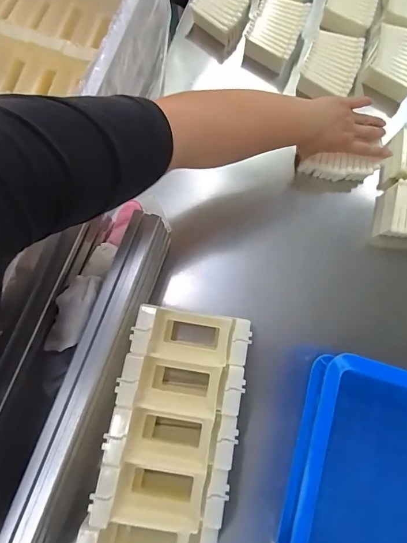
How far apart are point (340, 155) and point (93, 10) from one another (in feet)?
1.528

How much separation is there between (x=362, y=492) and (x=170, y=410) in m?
0.258

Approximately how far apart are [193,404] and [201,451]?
0.157 feet

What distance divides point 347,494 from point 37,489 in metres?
0.342

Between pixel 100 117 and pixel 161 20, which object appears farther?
pixel 161 20

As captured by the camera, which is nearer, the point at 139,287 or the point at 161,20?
the point at 139,287

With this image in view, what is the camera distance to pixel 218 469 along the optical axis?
38.9cm

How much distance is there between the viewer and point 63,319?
351 millimetres

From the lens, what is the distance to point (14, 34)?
0.500m

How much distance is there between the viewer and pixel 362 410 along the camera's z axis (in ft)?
1.490

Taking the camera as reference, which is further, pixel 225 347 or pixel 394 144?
pixel 394 144

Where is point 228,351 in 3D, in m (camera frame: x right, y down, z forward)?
(0.030, 0.085, 0.402)

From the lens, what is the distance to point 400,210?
18.00 inches

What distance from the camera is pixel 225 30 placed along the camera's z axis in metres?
0.503

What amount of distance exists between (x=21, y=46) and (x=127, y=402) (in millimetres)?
529

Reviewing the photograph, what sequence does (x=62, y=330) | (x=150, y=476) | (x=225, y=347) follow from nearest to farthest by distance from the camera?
(x=62, y=330), (x=225, y=347), (x=150, y=476)

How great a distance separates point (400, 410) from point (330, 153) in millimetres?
344

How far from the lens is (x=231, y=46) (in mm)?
553

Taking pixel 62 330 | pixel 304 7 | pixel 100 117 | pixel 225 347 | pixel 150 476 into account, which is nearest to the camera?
pixel 100 117

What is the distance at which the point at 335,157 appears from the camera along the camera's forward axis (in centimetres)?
45.9

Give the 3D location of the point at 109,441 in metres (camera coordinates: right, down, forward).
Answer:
(-0.087, 0.157, 0.363)

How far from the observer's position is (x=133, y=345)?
37.6cm

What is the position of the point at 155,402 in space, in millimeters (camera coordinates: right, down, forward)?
(-48, 135, 400)
